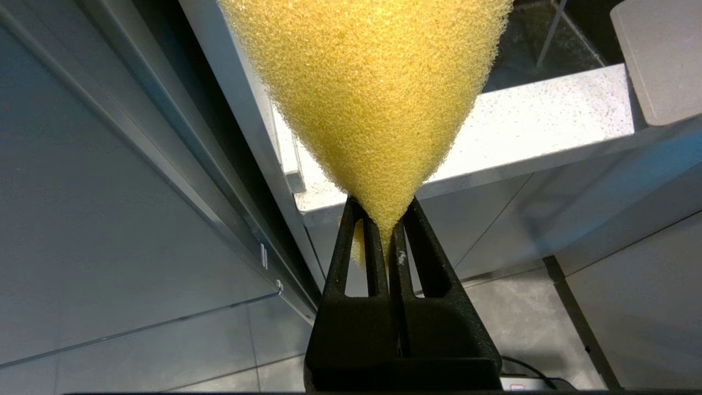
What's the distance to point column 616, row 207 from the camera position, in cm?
approx. 69.9 centimetres

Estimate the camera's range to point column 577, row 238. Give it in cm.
approx. 88.8 centimetres

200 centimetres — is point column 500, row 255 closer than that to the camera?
yes

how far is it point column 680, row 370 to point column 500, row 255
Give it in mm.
approx. 414 millimetres

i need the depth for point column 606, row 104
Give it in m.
approx. 0.419 metres

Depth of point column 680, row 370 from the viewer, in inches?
approx. 29.3 inches

